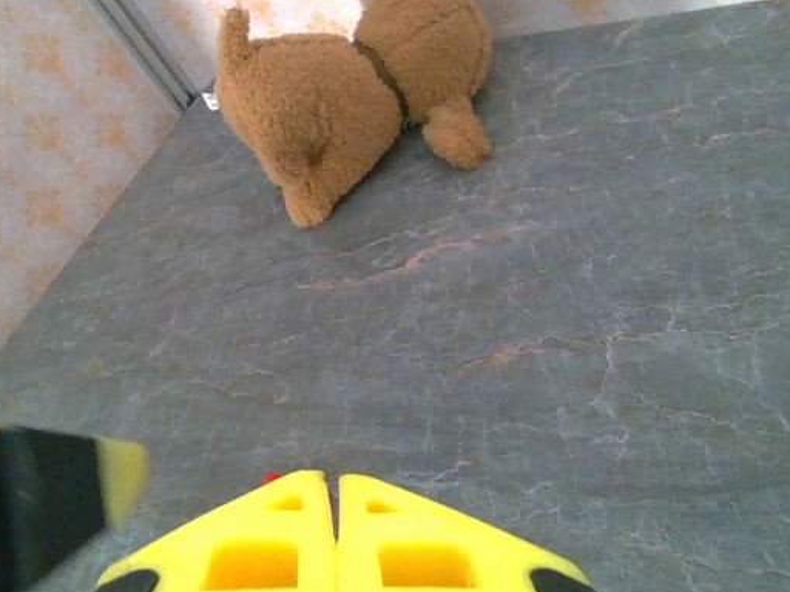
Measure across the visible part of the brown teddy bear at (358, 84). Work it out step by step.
Actual size ≈ 22.2 cm
Edges: (249, 146), (482, 16)
Size in the image = √((482 - 249)² + (146 - 16)²) = 267 px
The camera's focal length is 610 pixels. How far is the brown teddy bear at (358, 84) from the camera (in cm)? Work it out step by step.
Distance = focal length × actual size / size in the image = 610 × 22.2 / 267 = 50.7 cm
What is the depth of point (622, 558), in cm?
27.9
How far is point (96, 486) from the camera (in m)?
0.232
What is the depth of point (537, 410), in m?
0.341
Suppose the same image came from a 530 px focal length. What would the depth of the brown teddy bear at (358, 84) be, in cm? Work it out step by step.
Distance = focal length × actual size / size in the image = 530 × 22.2 / 267 = 44.1 cm
